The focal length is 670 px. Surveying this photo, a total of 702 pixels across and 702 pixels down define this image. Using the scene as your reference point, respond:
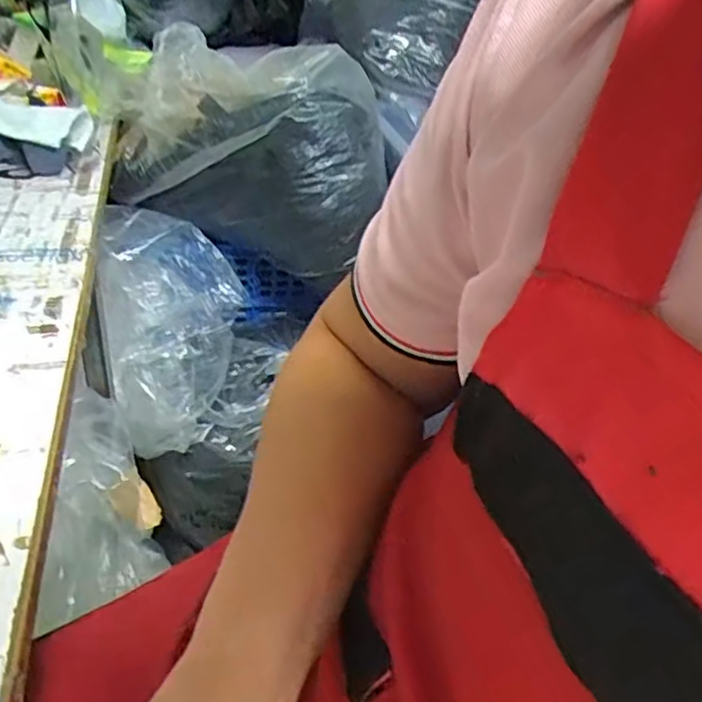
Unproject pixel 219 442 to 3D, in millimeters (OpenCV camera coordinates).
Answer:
(-180, 125, 911)

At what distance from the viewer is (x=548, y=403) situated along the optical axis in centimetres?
19.1

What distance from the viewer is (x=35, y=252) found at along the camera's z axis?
0.630 meters

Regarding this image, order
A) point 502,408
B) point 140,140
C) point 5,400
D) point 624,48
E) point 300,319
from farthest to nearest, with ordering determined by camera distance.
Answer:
1. point 300,319
2. point 140,140
3. point 5,400
4. point 502,408
5. point 624,48

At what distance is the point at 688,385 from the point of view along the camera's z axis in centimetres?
16.9

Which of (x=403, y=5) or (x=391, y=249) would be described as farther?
(x=403, y=5)

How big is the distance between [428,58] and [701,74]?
1187mm

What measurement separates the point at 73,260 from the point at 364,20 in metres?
0.859

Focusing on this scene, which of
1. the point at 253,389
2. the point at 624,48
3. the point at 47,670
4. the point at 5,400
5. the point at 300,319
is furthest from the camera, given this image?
the point at 300,319

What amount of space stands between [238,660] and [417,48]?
4.034 feet

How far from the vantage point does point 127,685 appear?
1.272ft

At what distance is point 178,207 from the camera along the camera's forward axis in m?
0.934

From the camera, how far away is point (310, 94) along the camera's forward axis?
860mm

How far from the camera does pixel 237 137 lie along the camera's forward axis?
872 millimetres

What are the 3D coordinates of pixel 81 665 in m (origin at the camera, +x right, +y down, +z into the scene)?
(-0.159, 0.185, 0.392)

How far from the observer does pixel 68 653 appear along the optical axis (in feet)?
1.302

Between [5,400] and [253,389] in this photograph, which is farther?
[253,389]

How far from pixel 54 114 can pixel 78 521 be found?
1.567 ft

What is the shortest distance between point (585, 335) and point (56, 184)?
2.375 ft

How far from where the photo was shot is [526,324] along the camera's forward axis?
0.196 meters

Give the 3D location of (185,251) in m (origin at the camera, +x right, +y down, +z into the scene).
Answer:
(-0.239, -0.144, 0.963)

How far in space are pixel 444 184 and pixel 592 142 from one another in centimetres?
7.7
